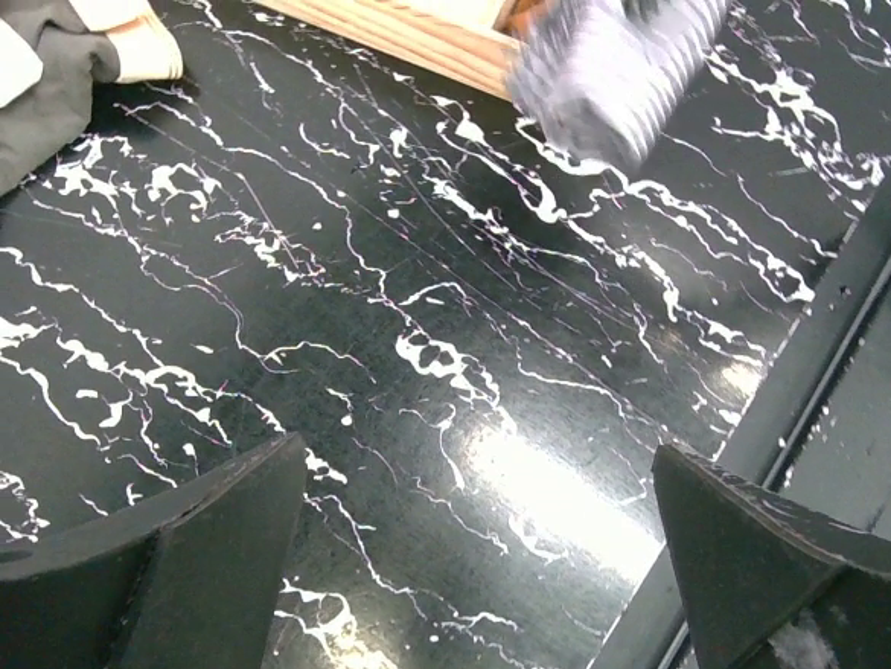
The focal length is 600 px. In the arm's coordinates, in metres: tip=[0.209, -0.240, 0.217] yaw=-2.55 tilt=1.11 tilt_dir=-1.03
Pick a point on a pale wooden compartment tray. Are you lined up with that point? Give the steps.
Pale wooden compartment tray: pixel (454, 38)
Where the gripper would land if lowered vertically: (451, 488)
Error right in the picture: about -0.007 m
Error up in the picture: about 0.275 m
Picture right, in the arm's axes = (cos(yaw), sin(yaw)) = (cos(-2.55), sin(-2.55)) = (-0.830, -0.558)
Picture up, in the arm's axes = (-sin(yaw), cos(yaw)) = (0.558, -0.830)
Move = error right * picture right + error up * picture up = -0.007 * (-0.830, -0.558) + 0.275 * (0.558, -0.830) = (0.159, -0.224) m
Target = tip + move = (0.209, -0.240) + (0.159, -0.224) = (0.368, -0.464) m
Length of the move = sqrt(0.159^2 + (-0.224)^2) = 0.275 m
Lined up (within 0.02 m)? 0.275 >= 0.02, so no
